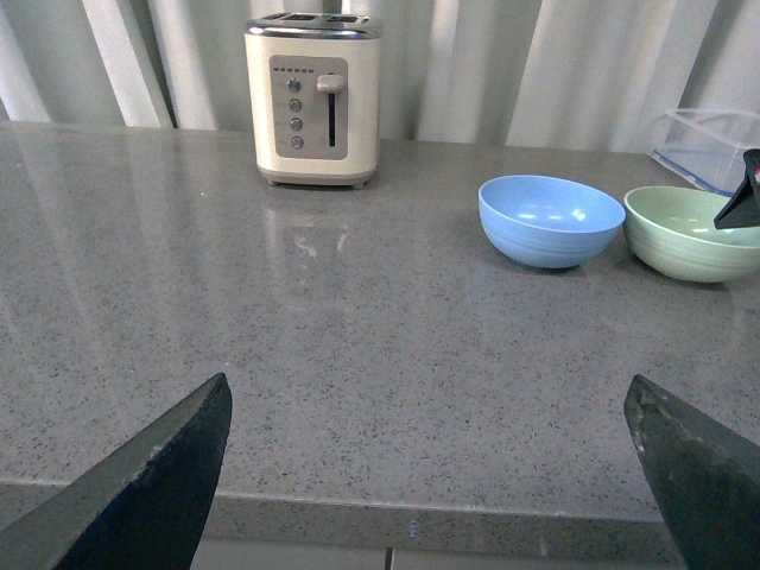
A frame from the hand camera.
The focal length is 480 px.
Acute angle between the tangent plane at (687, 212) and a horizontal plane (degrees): 61
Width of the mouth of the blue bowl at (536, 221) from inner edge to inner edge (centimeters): 12.4
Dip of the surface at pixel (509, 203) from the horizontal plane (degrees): 64
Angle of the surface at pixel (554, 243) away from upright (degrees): 16
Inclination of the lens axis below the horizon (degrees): 31
